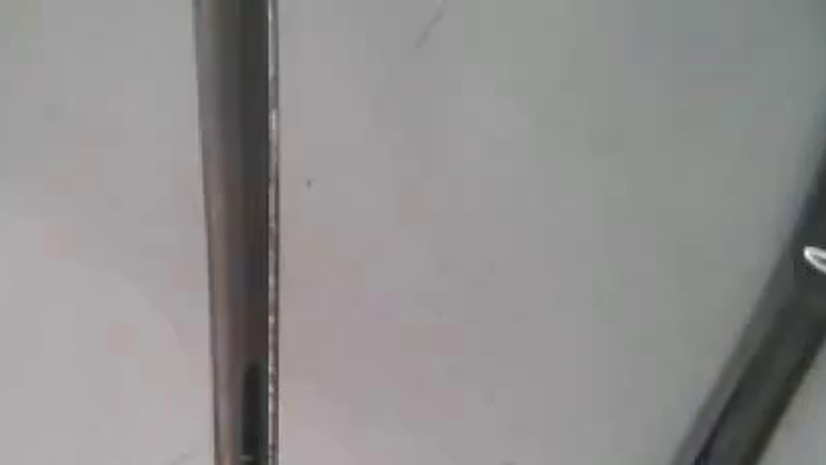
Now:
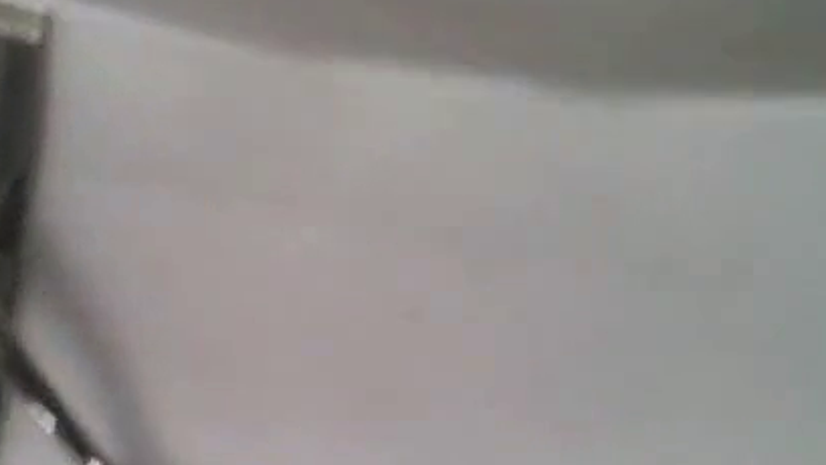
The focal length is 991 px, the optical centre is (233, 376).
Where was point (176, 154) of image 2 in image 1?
out of view
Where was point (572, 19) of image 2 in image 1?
out of view
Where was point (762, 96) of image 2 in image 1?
out of view
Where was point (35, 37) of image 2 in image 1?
out of view
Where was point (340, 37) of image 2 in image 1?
out of view
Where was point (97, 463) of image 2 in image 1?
out of view
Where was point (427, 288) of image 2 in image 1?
out of view
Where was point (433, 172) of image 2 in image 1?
out of view
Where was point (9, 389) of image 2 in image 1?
out of view
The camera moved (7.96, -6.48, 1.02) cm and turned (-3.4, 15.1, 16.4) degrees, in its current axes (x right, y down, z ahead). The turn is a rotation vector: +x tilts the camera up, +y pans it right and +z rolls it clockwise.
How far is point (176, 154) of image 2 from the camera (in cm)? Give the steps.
In image 1: out of view, so can't triangulate
Estimated depth: about 15.6 cm
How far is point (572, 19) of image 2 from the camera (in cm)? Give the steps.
In image 1: out of view, so can't triangulate
Estimated depth: about 15.1 cm
